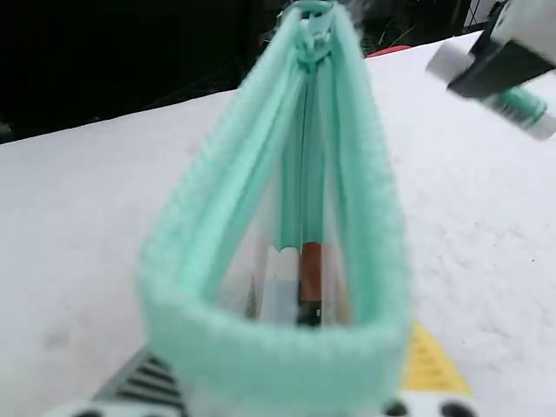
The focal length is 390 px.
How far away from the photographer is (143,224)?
1.136 ft

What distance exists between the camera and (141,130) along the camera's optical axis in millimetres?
444

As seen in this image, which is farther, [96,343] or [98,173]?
[98,173]

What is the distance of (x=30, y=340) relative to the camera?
0.268 meters

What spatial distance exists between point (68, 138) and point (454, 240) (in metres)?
0.405

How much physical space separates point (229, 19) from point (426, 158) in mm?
341

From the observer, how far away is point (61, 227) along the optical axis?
344 millimetres

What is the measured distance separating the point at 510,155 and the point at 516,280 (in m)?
0.174

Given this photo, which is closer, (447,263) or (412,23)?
(447,263)

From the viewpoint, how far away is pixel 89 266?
31.3 cm

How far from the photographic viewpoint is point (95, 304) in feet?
0.946

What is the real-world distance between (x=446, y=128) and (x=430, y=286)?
0.236 meters

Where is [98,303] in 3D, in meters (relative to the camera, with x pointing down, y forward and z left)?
(0.070, 0.289, 0.132)

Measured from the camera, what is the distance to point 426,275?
12.07 inches

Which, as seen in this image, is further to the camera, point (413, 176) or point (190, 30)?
point (190, 30)

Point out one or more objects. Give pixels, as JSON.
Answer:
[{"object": "orange-barrelled pen", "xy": [311, 269]}]

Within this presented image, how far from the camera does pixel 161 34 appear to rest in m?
0.512

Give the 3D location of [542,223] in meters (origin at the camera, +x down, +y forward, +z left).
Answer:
(0.014, 0.346, -0.232)
